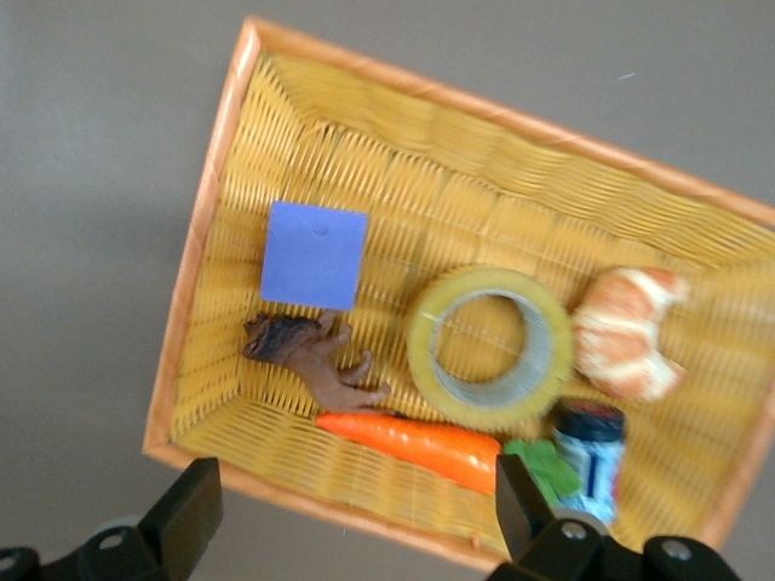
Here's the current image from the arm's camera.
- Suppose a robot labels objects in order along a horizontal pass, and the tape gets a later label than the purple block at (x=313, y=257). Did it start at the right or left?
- left
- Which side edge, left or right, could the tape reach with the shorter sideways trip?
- right
